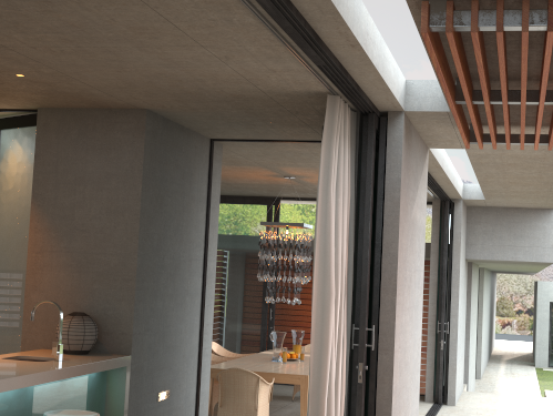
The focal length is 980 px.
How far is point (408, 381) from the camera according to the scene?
862 centimetres

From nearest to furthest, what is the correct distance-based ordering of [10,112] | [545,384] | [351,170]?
[351,170]
[10,112]
[545,384]

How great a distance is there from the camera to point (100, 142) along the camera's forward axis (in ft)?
27.2

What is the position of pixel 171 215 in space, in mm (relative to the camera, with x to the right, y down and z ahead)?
(-954, 69, 8879)

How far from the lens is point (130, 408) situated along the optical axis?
809 centimetres

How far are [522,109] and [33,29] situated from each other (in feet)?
10.0

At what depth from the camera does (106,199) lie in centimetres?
823

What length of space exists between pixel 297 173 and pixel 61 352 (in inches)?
240

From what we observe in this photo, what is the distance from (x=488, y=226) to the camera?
16.9 meters

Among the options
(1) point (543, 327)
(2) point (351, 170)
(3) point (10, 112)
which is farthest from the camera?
(1) point (543, 327)

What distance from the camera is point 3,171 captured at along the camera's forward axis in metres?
9.05

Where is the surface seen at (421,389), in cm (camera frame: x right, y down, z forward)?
(295, 369, 1995)

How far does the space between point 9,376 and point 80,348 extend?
5.48ft

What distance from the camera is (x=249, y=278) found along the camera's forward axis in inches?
678

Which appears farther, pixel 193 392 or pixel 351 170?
pixel 193 392

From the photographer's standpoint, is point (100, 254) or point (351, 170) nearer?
point (351, 170)

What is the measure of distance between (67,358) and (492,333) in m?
31.6

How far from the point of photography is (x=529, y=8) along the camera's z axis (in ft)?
14.2

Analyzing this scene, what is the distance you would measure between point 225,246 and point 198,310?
301 inches

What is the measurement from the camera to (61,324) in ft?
24.2

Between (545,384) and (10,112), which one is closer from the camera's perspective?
(10,112)

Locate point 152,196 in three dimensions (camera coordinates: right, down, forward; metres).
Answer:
(-1.07, -0.10, 8.41)

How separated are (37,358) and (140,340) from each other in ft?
3.14
